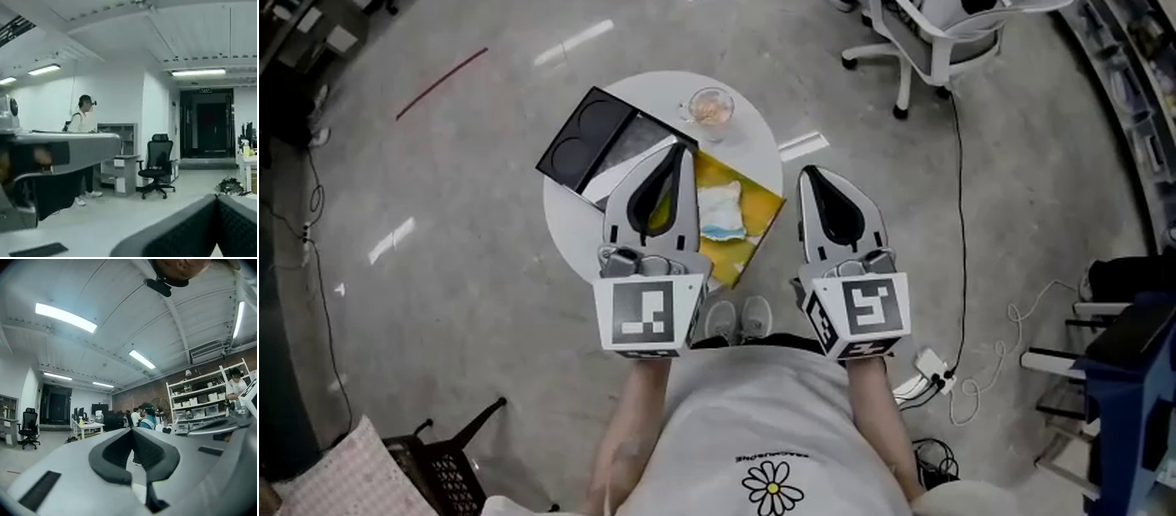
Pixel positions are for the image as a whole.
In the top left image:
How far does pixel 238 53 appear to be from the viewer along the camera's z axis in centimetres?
286.1

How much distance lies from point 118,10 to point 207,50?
192.0 centimetres

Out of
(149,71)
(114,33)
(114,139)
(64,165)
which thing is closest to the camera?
(64,165)

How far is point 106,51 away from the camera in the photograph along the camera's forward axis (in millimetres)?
3794

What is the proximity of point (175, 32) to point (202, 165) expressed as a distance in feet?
11.132

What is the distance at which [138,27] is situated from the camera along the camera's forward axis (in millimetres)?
2716

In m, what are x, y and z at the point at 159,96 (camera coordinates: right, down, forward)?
(0.665, -0.727, 3.957)

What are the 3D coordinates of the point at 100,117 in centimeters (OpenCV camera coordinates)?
(-57.8, -22.5, 380.9)

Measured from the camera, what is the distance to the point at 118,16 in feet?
7.401

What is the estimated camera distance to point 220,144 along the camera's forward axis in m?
4.043

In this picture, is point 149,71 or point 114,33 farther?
point 149,71

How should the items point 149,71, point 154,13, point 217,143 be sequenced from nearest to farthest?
1. point 154,13
2. point 149,71
3. point 217,143

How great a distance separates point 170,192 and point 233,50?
121.00 inches

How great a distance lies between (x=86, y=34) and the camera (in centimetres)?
314.1

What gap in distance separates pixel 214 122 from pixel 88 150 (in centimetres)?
457.7

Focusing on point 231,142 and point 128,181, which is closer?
point 128,181

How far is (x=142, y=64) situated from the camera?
340.8cm

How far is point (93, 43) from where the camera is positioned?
3.474 meters

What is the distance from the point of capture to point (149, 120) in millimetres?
3530

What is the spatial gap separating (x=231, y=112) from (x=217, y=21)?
262.9 centimetres

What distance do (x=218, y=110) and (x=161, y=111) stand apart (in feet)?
5.203

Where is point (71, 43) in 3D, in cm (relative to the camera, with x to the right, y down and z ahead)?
(-118.9, -154.8, 336.9)

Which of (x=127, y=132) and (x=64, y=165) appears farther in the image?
(x=127, y=132)
